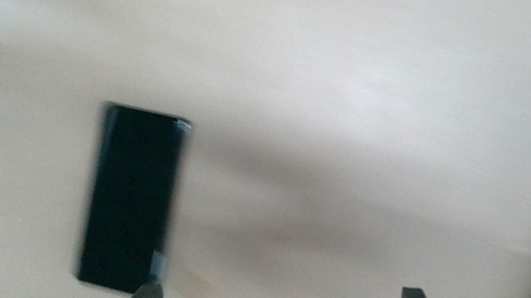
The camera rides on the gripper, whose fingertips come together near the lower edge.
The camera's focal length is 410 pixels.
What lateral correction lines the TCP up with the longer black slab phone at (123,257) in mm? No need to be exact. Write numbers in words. Left one hundred forty-nine millimetres
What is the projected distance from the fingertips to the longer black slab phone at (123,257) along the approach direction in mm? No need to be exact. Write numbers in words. One hundred seventy-five millimetres
